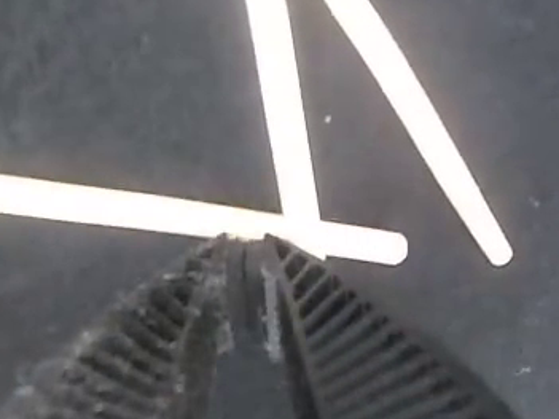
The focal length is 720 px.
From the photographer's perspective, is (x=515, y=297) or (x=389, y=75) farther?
(x=515, y=297)

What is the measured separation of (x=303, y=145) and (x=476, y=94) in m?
0.031

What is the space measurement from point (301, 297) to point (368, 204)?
26 millimetres

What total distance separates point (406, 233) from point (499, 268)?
2.2cm

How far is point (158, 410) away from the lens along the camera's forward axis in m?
0.091

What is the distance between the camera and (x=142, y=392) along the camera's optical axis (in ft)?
0.304

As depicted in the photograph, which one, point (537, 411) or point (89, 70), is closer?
point (89, 70)

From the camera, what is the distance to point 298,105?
11.7 cm

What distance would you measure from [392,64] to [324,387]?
0.053m

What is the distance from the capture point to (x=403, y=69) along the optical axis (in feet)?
0.386

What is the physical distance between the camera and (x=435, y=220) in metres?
0.134

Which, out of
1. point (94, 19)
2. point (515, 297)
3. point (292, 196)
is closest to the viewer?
point (94, 19)

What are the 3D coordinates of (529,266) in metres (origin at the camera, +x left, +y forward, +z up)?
(-0.049, 0.144, -0.011)

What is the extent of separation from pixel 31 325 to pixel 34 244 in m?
0.016

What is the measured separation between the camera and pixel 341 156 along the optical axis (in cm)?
12.3

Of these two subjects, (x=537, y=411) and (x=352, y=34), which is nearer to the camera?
(x=352, y=34)

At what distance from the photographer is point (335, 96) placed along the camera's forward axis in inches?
4.63

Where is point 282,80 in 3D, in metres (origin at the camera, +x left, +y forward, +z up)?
(0.000, 0.114, 0.021)

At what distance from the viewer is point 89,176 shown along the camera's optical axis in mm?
116

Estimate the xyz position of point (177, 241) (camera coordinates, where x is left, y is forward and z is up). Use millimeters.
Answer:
(17, 126, -5)

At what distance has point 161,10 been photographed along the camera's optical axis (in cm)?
10.5

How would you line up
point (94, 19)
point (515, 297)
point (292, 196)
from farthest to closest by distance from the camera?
point (515, 297), point (292, 196), point (94, 19)

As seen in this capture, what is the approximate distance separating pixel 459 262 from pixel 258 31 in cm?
6.1
